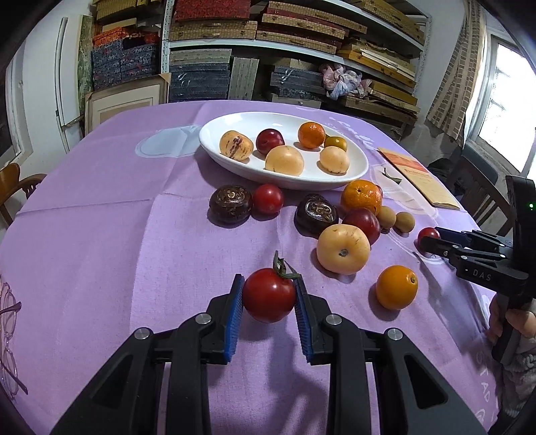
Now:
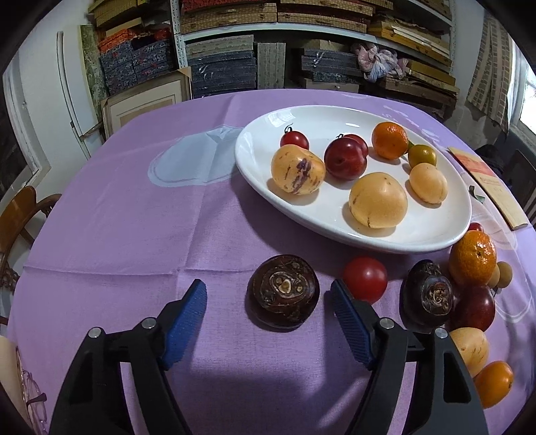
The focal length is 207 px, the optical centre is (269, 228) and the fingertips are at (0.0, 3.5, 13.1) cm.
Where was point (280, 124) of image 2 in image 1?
[232, 123]
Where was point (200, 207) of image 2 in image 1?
[172, 168]
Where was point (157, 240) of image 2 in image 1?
[143, 184]
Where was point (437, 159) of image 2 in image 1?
[348, 146]
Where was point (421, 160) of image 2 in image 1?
[331, 145]
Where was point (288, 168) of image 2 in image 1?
[228, 141]
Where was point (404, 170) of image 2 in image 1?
[320, 155]
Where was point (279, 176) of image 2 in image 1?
[223, 146]
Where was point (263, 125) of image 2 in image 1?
[220, 123]
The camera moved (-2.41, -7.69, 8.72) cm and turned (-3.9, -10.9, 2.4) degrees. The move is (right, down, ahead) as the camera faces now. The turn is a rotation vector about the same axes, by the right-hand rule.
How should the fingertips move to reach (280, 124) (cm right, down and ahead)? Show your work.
Same point in image 1: (232, 123)
Lens distortion: too large to triangulate
Estimated depth ≈ 24.2 cm
Right of the camera ≈ 1.5 cm
Down from the camera ≈ -13.3 cm
Offset = (right, down, depth) - fingertips = (1.5, -13.3, 24.2) - (0.0, 3.5, 13.1) = (1.5, -16.8, 11.1) cm
Would the fingertips close on that exact spot? no
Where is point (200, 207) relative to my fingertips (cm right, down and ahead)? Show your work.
Same point in image 1: (172, 168)
Lens distortion: too large to triangulate
Estimated depth ≈ 18.2 cm
Right of the camera ≈ -6.4 cm
Down from the camera ≈ -1.9 cm
Offset = (right, down, depth) - fingertips = (-6.4, -1.9, 18.2) - (0.0, 3.5, 13.1) = (-6.4, -5.4, 5.1) cm
Would the fingertips close on that exact spot? no
